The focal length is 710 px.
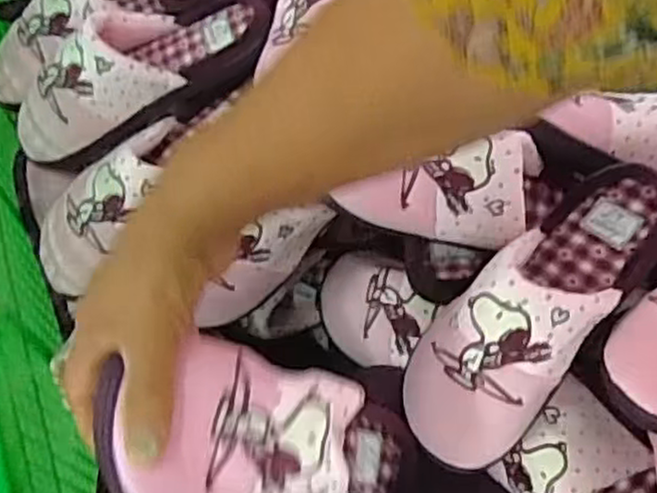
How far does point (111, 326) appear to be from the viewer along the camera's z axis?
0.343 meters

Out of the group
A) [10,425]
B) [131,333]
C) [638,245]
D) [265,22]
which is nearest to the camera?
[131,333]

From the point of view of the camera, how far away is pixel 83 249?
0.576 meters

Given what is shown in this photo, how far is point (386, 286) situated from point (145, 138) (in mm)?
233

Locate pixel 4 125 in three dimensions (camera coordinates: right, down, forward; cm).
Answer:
(-31.1, -11.6, 68.6)

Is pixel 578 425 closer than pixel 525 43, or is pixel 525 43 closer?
pixel 525 43

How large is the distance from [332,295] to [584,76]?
0.383 metres

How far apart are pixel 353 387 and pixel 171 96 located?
0.318m

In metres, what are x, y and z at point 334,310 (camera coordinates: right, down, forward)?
(0.005, 0.056, 0.619)

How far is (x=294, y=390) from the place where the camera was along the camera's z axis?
0.381m

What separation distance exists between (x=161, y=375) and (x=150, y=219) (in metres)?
0.073

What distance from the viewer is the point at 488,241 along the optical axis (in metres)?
0.521

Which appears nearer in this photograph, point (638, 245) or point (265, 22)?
point (638, 245)

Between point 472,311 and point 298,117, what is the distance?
0.225 meters

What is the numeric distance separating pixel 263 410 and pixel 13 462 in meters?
0.157

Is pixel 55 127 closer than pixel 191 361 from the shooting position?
No

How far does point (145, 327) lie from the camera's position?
329mm

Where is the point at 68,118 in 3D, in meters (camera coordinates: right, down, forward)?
(-0.216, -0.106, 0.595)

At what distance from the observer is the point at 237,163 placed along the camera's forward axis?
304 mm

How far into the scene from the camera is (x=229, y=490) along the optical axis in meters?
0.375

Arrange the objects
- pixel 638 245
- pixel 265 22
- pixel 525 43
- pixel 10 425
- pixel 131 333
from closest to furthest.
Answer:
pixel 525 43 < pixel 131 333 < pixel 10 425 < pixel 638 245 < pixel 265 22

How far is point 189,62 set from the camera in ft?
1.980

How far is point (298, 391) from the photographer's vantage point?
0.382 metres
